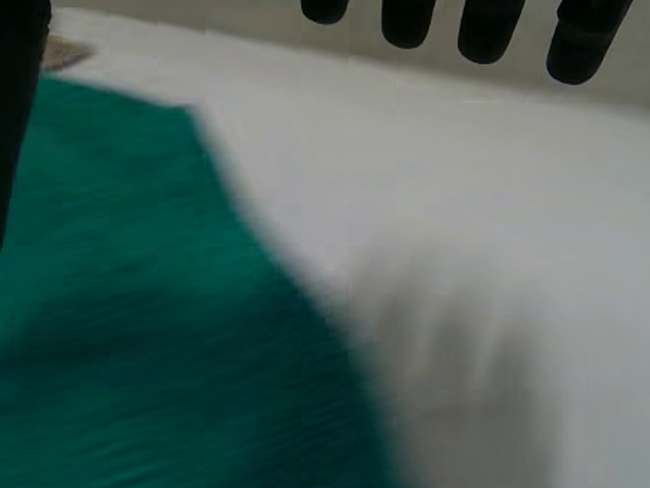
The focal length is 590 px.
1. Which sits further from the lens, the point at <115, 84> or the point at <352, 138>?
The point at <115, 84>
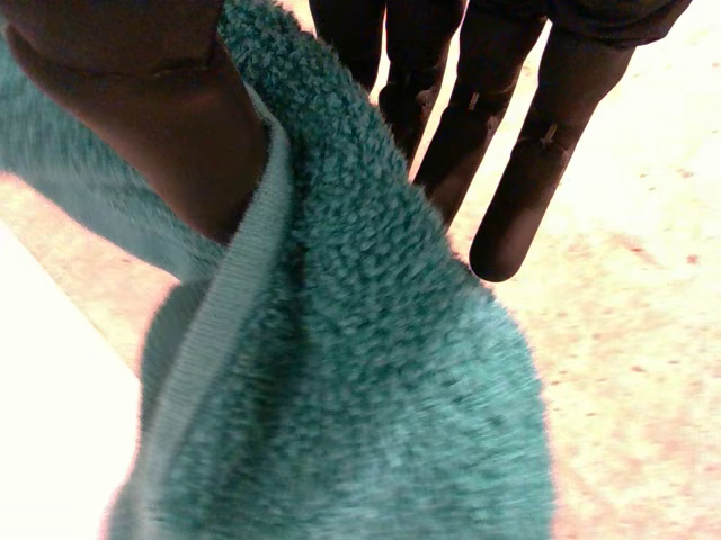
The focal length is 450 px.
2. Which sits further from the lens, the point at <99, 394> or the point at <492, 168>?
The point at <492, 168>
